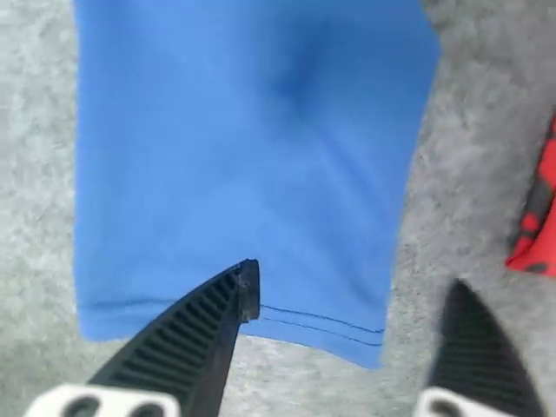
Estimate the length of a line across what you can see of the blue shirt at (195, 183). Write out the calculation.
True span: about 16.6 cm
Edge pixels: (76, 183), (404, 183)
Span in the image = 404 - 76 = 328 px
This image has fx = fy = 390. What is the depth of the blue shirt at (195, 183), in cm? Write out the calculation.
Distance from the camera = focal length * true span / span in the image = 390 * 16.6 / 328 = 19.7 cm
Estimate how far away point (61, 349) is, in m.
0.241
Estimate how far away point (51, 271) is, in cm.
22.1
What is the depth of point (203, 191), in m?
0.199
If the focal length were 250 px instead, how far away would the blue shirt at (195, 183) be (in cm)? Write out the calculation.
Distance from the camera = focal length * true span / span in the image = 250 * 16.6 / 328 = 12.7 cm
